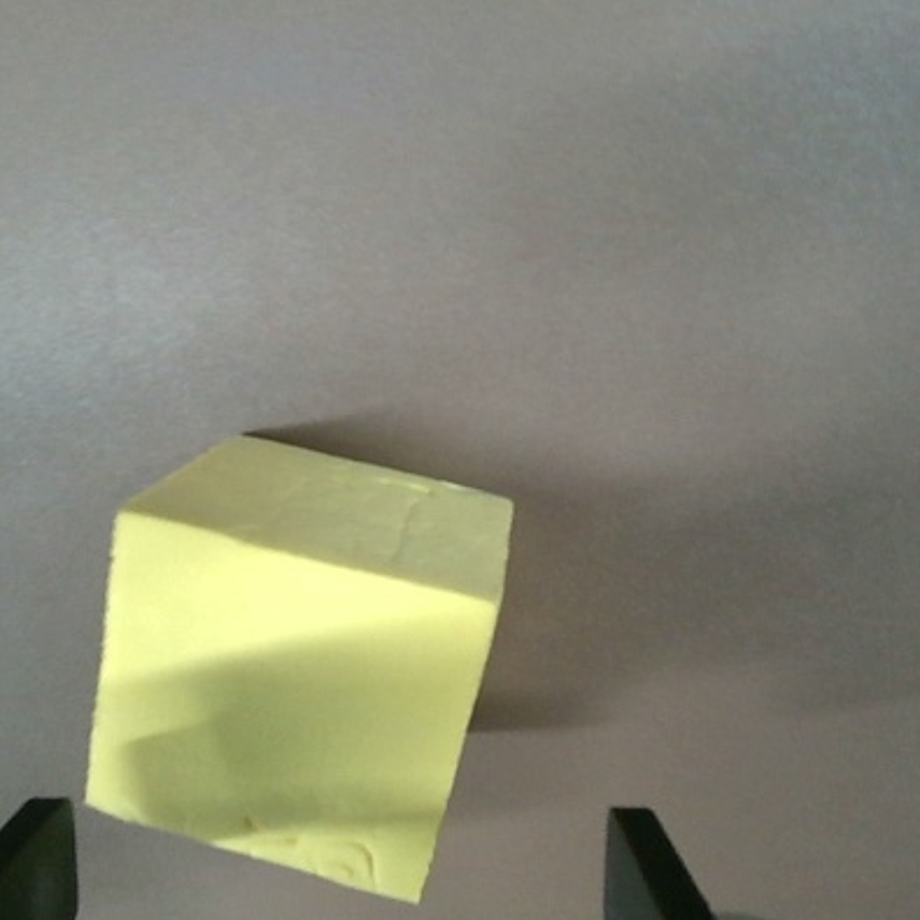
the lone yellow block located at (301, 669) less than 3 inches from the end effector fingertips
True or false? True
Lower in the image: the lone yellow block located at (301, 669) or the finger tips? The finger tips
